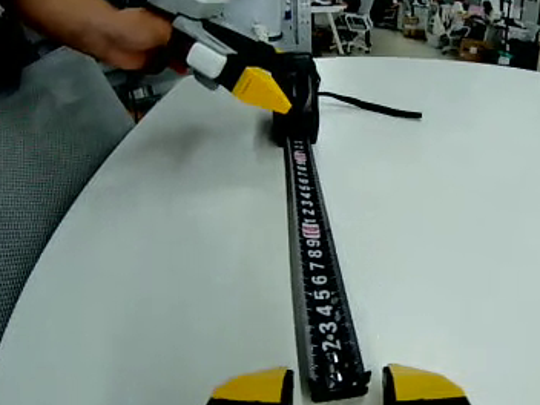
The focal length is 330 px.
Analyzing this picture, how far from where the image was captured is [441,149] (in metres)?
0.280

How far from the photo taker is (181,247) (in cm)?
21.6

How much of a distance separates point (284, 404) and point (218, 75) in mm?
233

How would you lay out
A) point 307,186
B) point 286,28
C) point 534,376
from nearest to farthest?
point 534,376
point 307,186
point 286,28

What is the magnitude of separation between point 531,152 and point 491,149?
5.3 cm

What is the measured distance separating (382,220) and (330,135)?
141 millimetres

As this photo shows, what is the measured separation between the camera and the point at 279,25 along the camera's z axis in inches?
48.44

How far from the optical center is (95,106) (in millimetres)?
387

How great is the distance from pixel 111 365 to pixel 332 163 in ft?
0.753

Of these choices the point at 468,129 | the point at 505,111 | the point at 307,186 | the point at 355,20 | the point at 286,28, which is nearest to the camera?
the point at 307,186

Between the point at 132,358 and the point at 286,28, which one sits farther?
the point at 286,28

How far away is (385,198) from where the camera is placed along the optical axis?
0.229m

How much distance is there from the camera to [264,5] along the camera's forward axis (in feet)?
3.784

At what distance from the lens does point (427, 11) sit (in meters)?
4.488

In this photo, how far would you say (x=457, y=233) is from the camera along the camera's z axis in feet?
0.615

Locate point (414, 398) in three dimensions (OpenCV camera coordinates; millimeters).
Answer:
(38, 55, 72)

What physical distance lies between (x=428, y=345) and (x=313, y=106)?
0.749 ft

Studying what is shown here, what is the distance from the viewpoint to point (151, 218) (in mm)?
248

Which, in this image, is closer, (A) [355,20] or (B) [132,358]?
(B) [132,358]

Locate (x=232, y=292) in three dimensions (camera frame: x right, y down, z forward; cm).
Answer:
(-2.2, 5.0, 17.9)

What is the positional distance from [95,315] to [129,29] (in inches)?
9.13

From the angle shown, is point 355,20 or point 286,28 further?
point 355,20

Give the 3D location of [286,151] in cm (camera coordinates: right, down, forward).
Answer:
(1.4, -4.7, 29.6)
